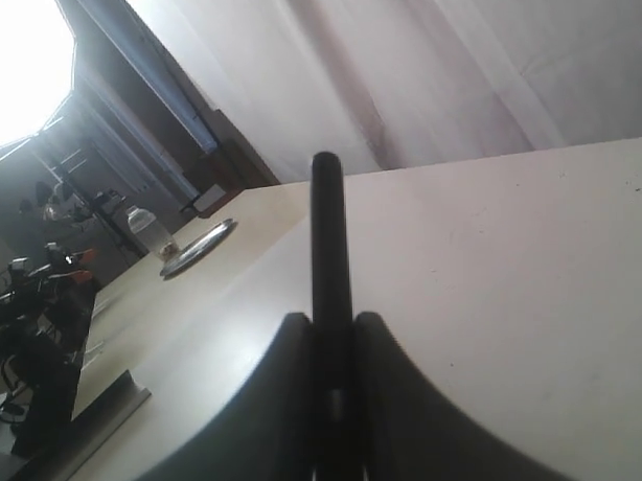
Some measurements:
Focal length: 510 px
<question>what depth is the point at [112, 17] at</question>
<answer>316.5 centimetres</answer>
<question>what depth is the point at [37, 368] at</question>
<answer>120.2 centimetres</answer>
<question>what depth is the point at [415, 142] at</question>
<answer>102.9 centimetres</answer>
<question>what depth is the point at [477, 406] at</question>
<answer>33.1 centimetres</answer>
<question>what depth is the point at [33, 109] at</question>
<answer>236.3 centimetres</answer>
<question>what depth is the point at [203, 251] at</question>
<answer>147.6 centimetres</answer>
